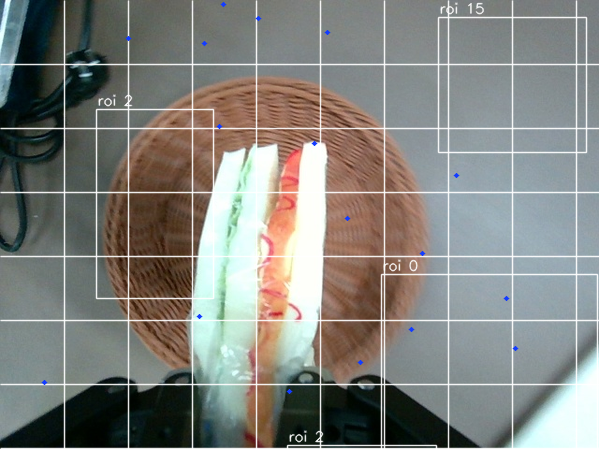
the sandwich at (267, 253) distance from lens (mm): 128
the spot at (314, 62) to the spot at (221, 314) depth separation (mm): 235
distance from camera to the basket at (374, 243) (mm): 357
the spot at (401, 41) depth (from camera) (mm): 351
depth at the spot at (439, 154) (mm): 359
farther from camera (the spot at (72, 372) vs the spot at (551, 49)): spot at (72, 372)
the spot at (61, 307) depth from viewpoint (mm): 400
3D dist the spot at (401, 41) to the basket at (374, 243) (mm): 198
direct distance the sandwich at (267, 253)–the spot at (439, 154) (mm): 287
